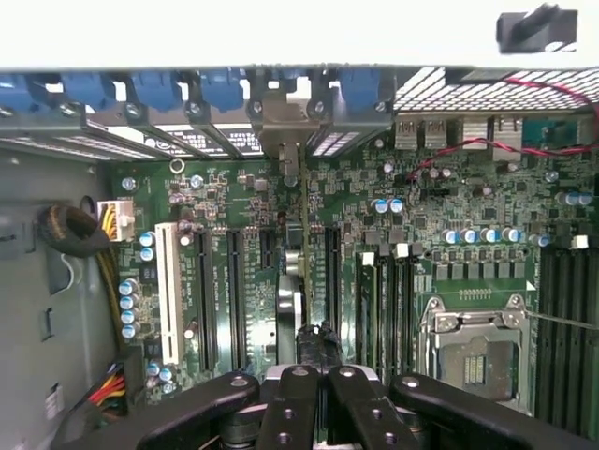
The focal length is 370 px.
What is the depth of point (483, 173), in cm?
23.7
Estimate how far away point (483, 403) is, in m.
0.09
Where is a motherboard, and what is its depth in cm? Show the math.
Location: (421, 269)
Edge pixels: (120, 256), (541, 269)
Size in pixels = √((541 − 120)² + (269 − 256)²) = 421 px
True size ≈ 27.5 cm
Distance from the camera = focal length × true size ÷ size in pixels = 370 × 27.5 ÷ 421 = 24.2 cm
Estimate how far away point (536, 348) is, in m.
0.25
